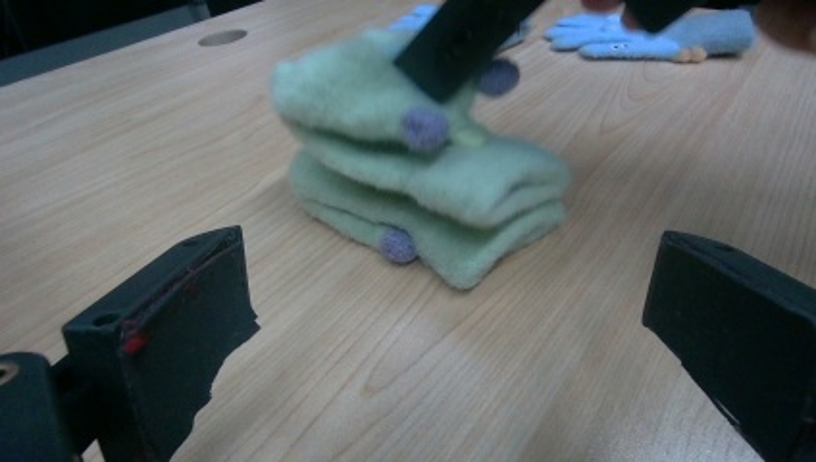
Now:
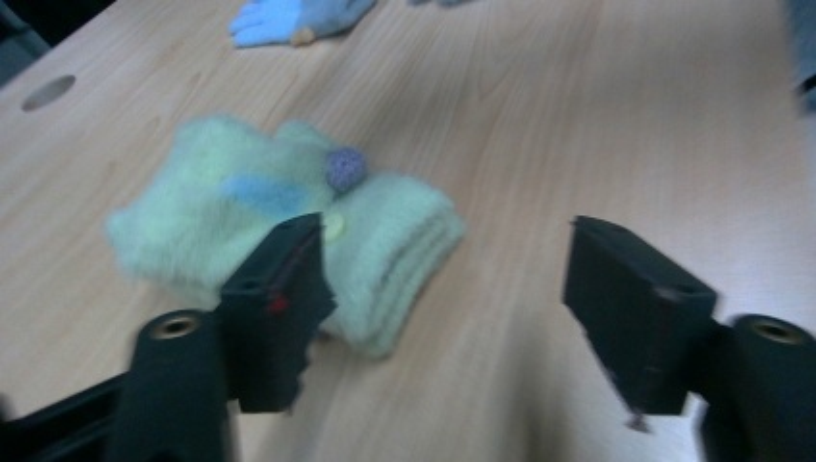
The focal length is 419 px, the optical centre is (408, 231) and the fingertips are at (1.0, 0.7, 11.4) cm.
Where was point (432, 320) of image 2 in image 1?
[514, 280]
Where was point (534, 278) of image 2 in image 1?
[618, 278]
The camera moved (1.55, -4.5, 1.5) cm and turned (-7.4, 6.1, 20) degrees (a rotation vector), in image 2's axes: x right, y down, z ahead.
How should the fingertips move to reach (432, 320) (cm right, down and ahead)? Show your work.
In image 1: (514, 280)
Lens distortion: small
Without the rotation = (514, 280) rotated by (7.4, -6.1, -20) degrees = (469, 196)
Parallax in y = 196 - 320 = -124 px
Pixels from centre = 196 - 231 = -35 px
Depth = (focal length * move down - pixels from centre * move ahead) / parallax = (419 * (-4.5) - (-35) * 1.5) / (-124) = (-1885.5 - (-52.5)) / (-124) = -1833 / (-124) = 14.8 cm
Right of the camera = (x - centre x) * depth / focal length = (432 - 408) * 14.8 / 419 = 0.8 cm
Down from the camera = (y - centre y) * depth / focal length = (320 - 231) * 14.8 / 419 = 3.1 cm
From the fingertips = (right, down, depth) - fingertips = (0.8, 3.1, 14.8) - (1.0, 0.7, 11.4) = (-0.2, 2.4, 3.4) cm
Between the fingers? no
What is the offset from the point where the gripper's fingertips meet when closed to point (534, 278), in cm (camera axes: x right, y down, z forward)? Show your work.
In image 1: (618, 278)
Lens distortion: small
Without the rotation = (618, 278) rotated by (7.4, -6.1, -20) degrees = (560, 160)
Parallax in y = 160 - 278 = -118 px
Pixels from centre = 160 - 231 = -71 px
Depth = (focal length * move down - pixels from centre * move ahead) / parallax = (419 * (-4.5) - (-71) * 1.5) / (-118) = (-1885.5 - (-106.5)) / (-118) = -1779 / (-118) = 15.1 cm
Right of the camera = (x - centre x) * depth / focal length = (534 - 408) * 15.1 / 419 = 4.5 cm
Down from the camera = (y - centre y) * depth / focal length = (278 - 231) * 15.1 / 419 = 1.7 cm
From the fingertips = (right, down, depth) - fingertips = (4.5, 1.7, 15.1) - (1.0, 0.7, 11.4) = (3.5, 1.0, 3.7) cm
Between the fingers? no
